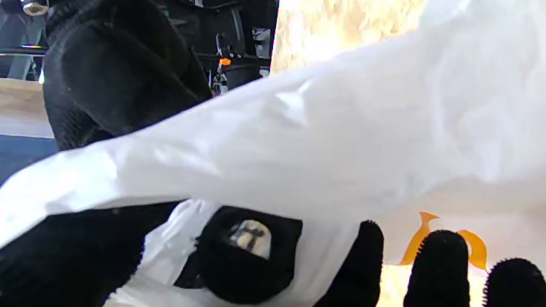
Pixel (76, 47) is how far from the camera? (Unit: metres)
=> about 0.159 metres
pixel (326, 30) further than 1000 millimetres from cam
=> no
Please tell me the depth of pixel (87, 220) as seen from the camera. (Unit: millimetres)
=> about 78 millimetres
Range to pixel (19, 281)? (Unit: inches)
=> about 2.5 inches
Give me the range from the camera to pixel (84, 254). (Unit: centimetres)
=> about 7.3 centimetres
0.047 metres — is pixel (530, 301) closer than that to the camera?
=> no
